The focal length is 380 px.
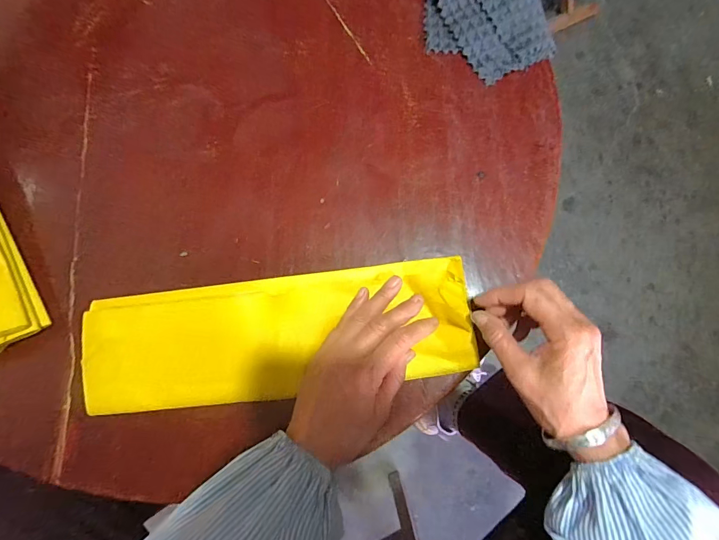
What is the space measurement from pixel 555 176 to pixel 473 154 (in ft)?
0.29

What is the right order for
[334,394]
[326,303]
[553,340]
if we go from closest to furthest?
[553,340], [334,394], [326,303]

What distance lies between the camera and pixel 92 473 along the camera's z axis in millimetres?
375

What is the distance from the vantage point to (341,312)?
1.211 feet

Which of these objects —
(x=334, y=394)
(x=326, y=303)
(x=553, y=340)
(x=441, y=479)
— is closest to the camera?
(x=553, y=340)

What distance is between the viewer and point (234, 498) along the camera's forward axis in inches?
11.64

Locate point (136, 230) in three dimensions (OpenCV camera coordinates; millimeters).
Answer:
(-224, -40, 408)

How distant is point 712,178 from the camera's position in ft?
3.06

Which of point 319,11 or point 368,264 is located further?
point 319,11

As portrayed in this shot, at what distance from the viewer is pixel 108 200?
41.8cm

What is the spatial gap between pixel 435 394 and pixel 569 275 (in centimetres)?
66.2

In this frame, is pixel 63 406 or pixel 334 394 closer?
pixel 334 394

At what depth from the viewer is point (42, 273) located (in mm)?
403

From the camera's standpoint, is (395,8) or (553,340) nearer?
(553,340)

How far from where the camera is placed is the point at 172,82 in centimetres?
44.3

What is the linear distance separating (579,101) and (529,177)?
0.71 m

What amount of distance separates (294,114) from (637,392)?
0.91 meters

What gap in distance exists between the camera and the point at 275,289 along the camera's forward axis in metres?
0.37

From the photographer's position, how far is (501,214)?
390mm

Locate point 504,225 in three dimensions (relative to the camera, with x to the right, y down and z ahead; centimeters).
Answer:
(15.1, -4.7, 38.8)

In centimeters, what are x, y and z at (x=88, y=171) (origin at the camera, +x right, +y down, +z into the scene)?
(-28.1, -10.3, 42.6)

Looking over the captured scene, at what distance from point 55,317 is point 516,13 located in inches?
22.49

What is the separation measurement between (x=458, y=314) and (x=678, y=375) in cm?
80.5
